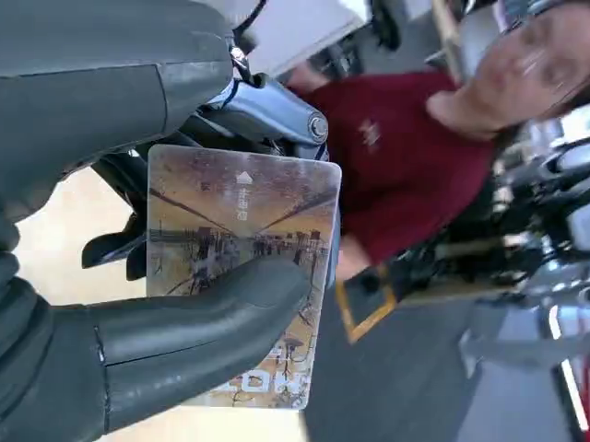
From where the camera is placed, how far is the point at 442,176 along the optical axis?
2.173 ft

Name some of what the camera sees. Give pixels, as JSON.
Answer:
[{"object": "card", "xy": [246, 229]}]

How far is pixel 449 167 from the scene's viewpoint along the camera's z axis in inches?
26.05

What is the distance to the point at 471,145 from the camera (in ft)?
2.188

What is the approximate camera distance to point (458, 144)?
0.667 meters
